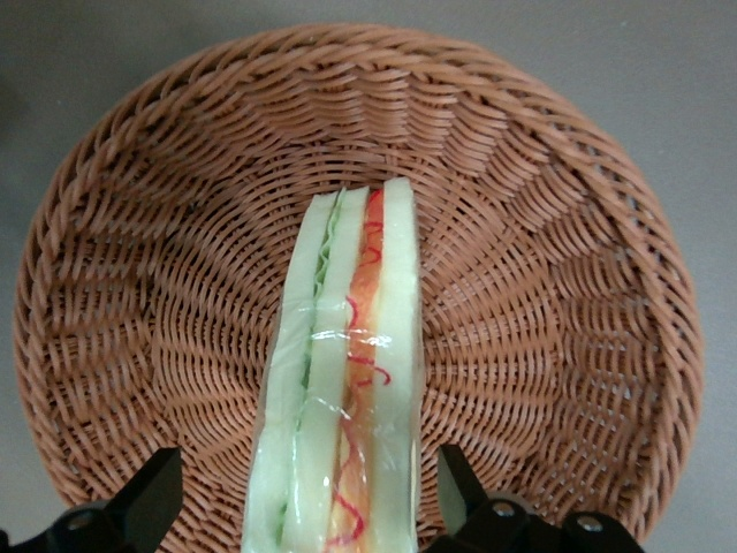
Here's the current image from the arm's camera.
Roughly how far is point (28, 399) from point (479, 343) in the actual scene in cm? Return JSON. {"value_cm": 21.3}
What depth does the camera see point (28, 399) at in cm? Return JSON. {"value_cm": 20.3}
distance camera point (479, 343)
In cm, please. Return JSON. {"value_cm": 22.0}
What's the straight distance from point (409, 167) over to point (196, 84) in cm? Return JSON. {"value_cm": 9.5}
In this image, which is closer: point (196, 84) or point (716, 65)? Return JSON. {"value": "point (196, 84)"}
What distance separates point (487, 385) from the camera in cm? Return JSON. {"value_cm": 22.3}
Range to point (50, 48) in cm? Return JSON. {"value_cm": 22.3}
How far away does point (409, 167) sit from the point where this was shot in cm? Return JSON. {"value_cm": 20.7}
